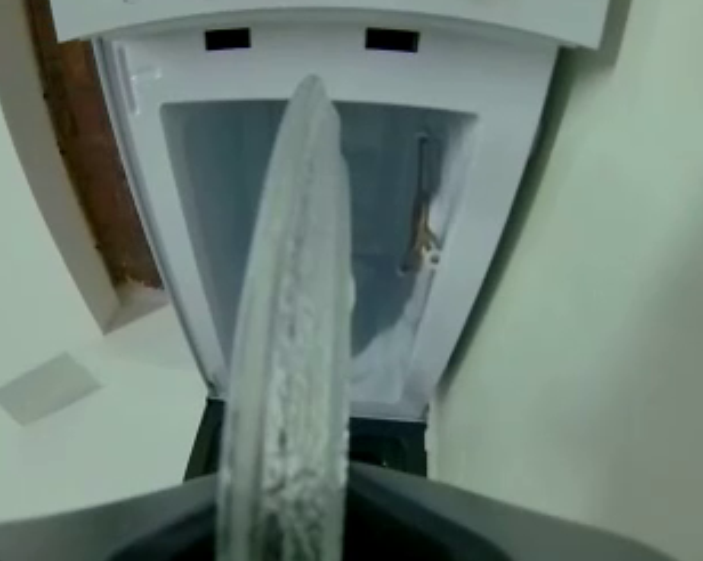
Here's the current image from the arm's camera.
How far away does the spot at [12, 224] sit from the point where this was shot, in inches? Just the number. 18.7
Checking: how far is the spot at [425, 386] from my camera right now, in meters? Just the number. 0.318
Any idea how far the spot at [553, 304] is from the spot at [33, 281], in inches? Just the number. 34.8
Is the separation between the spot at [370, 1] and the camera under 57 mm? nope
